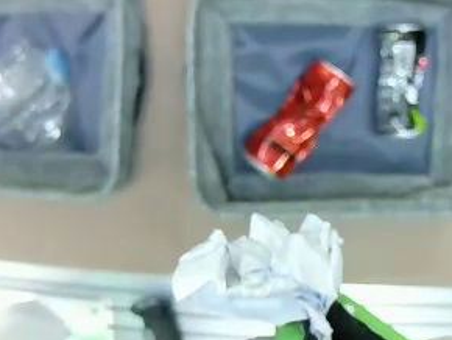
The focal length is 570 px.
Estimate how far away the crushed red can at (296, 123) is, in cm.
55.2
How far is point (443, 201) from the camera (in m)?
0.554
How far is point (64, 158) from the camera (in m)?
0.603
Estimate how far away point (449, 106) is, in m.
0.589
